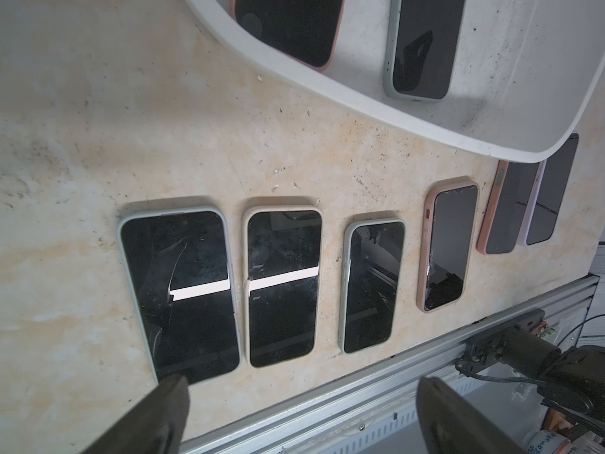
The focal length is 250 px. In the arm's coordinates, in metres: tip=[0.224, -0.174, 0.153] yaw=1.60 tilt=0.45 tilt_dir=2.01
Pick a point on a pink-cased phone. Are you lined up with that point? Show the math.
Pink-cased phone: at (486, 227)
Spot straight below the gripper: (229, 259)
Error right in the picture ≈ 0.331 m
Error up in the picture ≈ -0.011 m, after correcting for the viewing angle (in raw pixels, the point is above the landing spot)
Picture right, in the arm's axes = (cos(yaw), sin(yaw)) = (cos(1.60), sin(1.60)) = (-0.029, 1.000)
Picture up, in the arm's axes = (-sin(yaw), cos(yaw)) = (-1.000, -0.029)
Move = error right × picture right + error up × picture up = 0.331 × (-0.029, 1.000) + (-0.011) × (-1.000, -0.029) = (0.001, 0.331) m
Goal = tip + move = (0.224, -0.174) + (0.001, 0.331) = (0.225, 0.157) m
Distance to move = √(0.001² + 0.331²) = 0.331 m
Lined up (within 0.02 m)? 0.331 ≥ 0.02, so no
